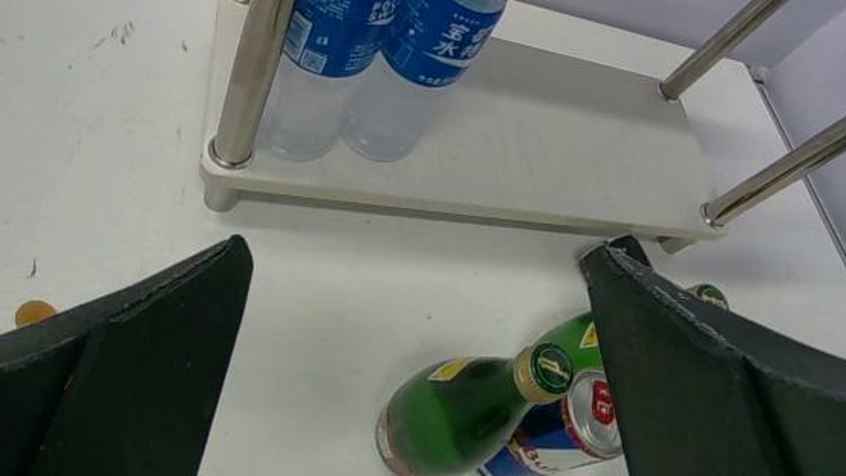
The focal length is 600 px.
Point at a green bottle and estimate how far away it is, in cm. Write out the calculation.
Pixel: (455, 412)
Opposite edges: (437, 363), (504, 442)
Size in pixels = √((504 − 437)² + (442 − 363)²) = 104 px
Physical size ≈ 6.0 cm
Depth = focal length × physical size / size in pixels = 600 × 6.0 / 104 = 34.6 cm
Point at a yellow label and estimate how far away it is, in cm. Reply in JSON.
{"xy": [445, 372], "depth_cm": 35.4}
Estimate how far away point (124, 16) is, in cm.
51.0
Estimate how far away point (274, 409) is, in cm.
40.3
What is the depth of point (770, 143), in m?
0.849
